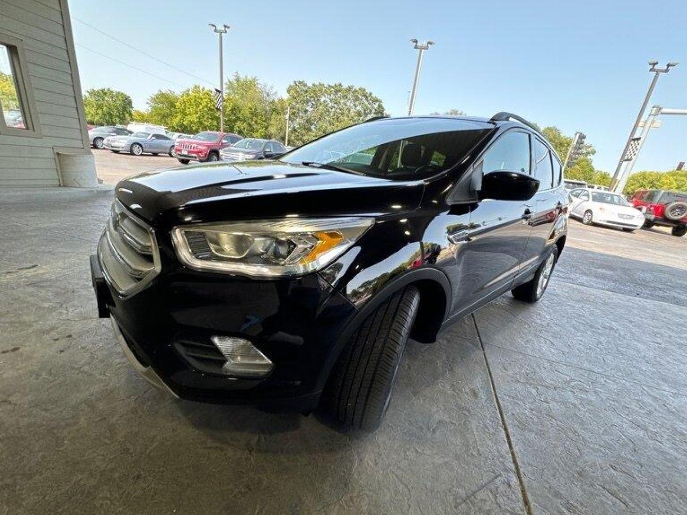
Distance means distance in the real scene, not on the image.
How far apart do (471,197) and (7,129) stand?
7.40 metres

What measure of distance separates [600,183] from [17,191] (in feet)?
269

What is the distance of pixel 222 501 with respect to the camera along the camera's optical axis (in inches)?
49.5

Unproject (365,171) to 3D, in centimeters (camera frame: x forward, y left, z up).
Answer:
(200, -13, 50)

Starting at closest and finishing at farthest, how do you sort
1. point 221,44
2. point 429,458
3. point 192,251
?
point 192,251, point 429,458, point 221,44

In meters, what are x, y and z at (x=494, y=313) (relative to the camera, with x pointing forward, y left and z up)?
(3.27, -1.45, -0.53)

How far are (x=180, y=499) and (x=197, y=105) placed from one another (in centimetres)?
4509

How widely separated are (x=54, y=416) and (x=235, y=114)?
41804mm

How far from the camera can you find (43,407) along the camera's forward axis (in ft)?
5.14

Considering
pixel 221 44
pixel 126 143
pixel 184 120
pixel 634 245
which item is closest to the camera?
pixel 634 245

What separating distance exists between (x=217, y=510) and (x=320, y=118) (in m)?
49.1

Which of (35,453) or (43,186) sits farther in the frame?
(43,186)

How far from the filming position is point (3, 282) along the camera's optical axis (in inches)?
103

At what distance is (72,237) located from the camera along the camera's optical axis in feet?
13.0

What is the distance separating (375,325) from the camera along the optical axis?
146cm

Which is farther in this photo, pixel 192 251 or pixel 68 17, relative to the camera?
pixel 68 17

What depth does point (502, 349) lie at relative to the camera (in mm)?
2597

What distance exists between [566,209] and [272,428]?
3.52 m

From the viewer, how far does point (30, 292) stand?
2.52m

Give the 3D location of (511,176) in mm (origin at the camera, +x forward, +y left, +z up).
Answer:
(1713, -841, 407)

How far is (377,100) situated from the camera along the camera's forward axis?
48.4 metres

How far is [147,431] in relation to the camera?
1.50m

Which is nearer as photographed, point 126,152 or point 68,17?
point 68,17
